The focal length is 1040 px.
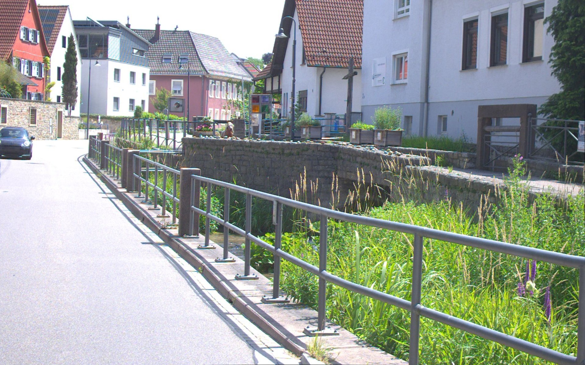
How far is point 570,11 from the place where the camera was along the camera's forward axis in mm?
27431

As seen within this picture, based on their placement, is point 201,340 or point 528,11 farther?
point 528,11

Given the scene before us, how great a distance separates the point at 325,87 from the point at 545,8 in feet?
69.4

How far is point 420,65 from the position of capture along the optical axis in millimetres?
41151

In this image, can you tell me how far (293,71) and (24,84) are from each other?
21.7 m

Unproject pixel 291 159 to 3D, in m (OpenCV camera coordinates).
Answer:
(0.02, -0.46, 24.75)

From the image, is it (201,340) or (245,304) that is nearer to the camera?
(201,340)

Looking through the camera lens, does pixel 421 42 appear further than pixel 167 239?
Yes

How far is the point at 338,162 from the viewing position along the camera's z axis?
77.7 ft

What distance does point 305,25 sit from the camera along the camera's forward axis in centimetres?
5949

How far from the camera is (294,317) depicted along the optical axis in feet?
30.8

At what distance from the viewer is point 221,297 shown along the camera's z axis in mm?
11052

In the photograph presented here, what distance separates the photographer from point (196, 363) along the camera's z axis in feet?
24.8

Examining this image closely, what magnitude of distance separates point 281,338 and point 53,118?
236ft

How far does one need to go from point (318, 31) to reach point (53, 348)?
158 ft

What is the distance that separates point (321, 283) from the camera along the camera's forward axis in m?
9.78

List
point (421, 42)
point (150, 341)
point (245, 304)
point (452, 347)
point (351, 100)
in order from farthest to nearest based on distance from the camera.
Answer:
point (351, 100) → point (421, 42) → point (245, 304) → point (150, 341) → point (452, 347)

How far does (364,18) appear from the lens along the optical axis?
186 ft

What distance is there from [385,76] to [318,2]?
1241 centimetres

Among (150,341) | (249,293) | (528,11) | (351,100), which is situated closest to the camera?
(150,341)

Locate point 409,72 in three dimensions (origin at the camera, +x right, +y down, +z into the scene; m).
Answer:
(4.96, -4.43, 43.71)

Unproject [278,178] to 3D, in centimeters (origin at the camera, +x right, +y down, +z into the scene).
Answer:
(-29, -2, 2506)

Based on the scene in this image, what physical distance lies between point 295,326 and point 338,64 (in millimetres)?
45412
